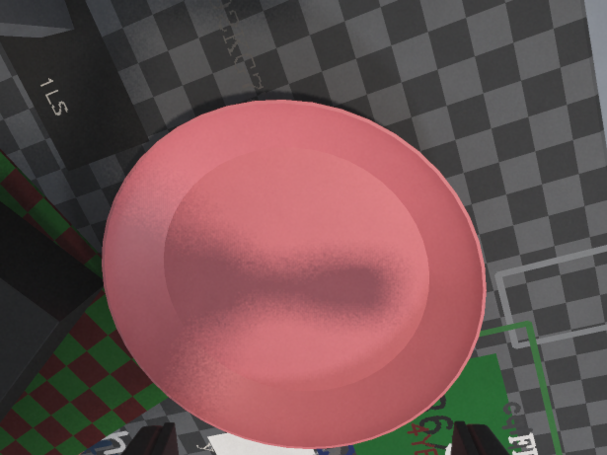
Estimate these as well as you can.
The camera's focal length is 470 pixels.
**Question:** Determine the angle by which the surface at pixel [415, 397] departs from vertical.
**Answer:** 45°

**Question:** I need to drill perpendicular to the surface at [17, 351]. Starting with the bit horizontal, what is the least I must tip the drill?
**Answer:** 90°

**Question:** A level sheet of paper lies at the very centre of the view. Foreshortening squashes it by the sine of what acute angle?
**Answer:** 68°

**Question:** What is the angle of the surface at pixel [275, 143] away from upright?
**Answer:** 56°

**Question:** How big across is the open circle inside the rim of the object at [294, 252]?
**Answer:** 6.0 in

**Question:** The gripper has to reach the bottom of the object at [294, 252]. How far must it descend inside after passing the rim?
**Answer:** 0.6 in

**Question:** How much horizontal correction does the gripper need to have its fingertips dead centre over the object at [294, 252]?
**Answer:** 0.9 in

